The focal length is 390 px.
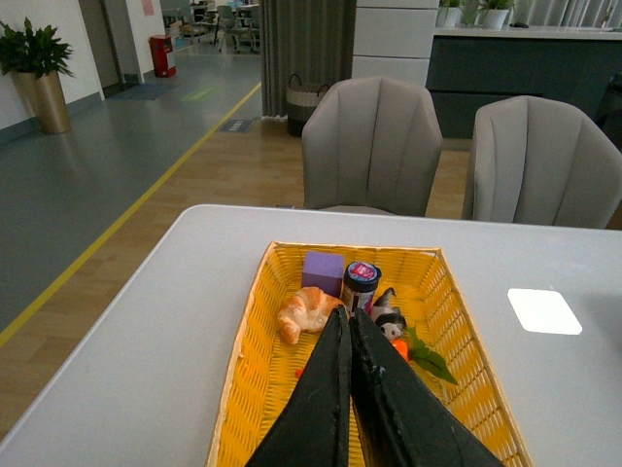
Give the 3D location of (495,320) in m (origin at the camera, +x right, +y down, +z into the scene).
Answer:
(0.273, 0.121, 0.570)

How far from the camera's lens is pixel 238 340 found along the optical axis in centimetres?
43.7

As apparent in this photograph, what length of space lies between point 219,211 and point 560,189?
947 mm

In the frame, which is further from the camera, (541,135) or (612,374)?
(541,135)

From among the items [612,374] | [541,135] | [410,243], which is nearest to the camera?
[612,374]

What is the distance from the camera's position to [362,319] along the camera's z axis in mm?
92

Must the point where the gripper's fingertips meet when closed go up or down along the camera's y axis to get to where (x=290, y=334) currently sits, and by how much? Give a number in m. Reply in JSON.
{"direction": "down", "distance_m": 0.101}

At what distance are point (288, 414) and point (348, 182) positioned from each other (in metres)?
1.21

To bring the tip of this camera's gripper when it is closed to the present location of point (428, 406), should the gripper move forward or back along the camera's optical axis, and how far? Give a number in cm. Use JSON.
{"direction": "back", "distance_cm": 3.6}

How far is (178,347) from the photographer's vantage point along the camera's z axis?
0.52 metres

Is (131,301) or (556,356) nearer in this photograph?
(556,356)

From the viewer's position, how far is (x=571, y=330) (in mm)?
559

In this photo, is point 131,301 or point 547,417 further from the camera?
point 131,301

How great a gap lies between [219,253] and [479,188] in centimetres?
71.5

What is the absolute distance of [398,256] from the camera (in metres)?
0.61

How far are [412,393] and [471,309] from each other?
0.58 meters

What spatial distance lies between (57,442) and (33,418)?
0.05 meters

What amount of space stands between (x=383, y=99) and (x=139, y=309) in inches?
34.55

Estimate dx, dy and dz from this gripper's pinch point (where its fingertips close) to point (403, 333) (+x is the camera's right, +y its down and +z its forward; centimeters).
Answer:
(11.3, 10.1, 40.2)

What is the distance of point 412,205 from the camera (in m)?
1.19

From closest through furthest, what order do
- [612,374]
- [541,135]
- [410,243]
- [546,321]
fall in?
[612,374] → [546,321] → [410,243] → [541,135]

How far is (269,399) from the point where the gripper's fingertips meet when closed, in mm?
382

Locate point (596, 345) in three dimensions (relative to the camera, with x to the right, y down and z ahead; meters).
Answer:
(0.398, 0.149, 0.535)

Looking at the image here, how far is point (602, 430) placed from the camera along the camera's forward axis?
1.390 feet

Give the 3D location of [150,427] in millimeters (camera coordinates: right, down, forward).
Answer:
(-177, 208, 424)

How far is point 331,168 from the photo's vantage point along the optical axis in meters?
1.23

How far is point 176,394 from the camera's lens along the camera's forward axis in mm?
459
